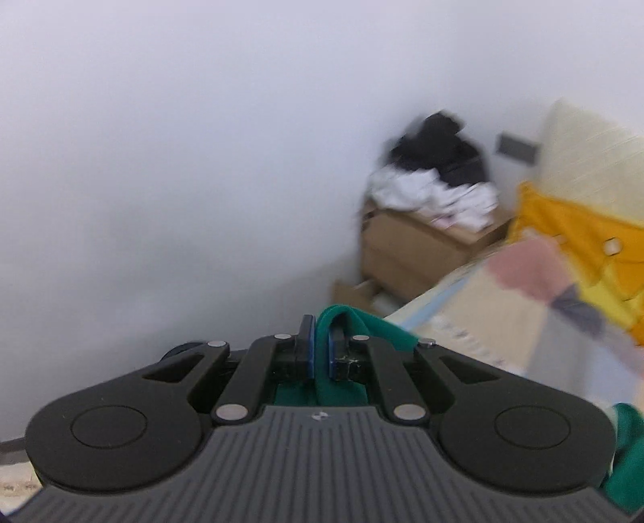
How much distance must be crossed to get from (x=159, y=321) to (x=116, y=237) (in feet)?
0.90

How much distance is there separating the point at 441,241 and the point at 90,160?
932mm

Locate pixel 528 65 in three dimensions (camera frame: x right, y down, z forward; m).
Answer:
(0.775, -0.712, 0.784)

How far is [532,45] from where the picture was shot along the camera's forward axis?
2.395ft

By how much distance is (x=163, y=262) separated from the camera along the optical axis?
2.185 feet

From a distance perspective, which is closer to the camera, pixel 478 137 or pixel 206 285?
pixel 206 285

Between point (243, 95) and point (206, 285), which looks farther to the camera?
point (206, 285)

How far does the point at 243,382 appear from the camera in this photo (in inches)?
2.84

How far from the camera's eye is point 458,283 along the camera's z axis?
64.4cm

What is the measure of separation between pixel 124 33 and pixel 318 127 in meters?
0.56

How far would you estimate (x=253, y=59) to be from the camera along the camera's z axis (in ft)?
1.88

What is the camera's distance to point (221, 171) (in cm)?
66.7

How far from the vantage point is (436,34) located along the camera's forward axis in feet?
2.84

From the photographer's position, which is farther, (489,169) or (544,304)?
(489,169)

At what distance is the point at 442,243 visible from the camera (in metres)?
0.86

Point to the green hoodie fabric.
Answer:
(360,324)

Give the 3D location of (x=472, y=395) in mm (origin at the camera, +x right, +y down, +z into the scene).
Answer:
(36, 35, 62)

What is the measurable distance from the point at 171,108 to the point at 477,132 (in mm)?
1109
